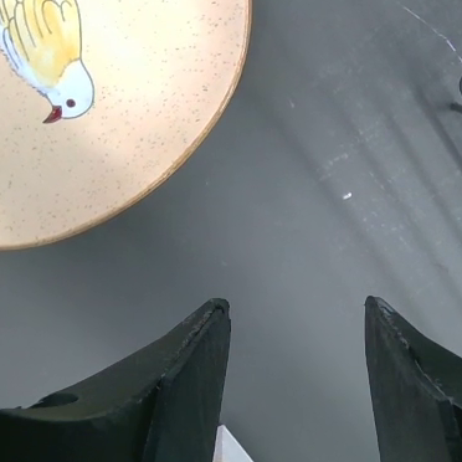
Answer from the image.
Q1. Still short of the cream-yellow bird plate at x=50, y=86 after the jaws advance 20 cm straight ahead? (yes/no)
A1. No

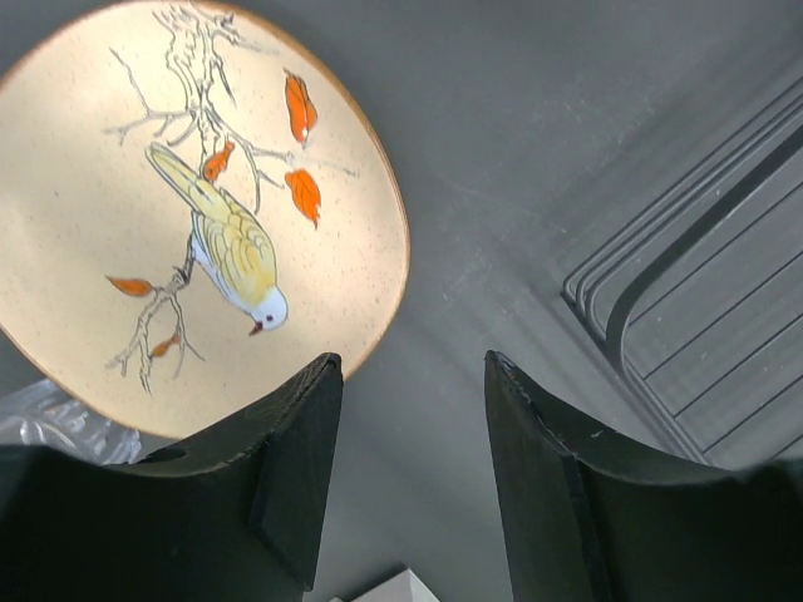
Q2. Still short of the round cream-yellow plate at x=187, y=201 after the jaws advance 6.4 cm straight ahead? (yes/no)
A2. Yes

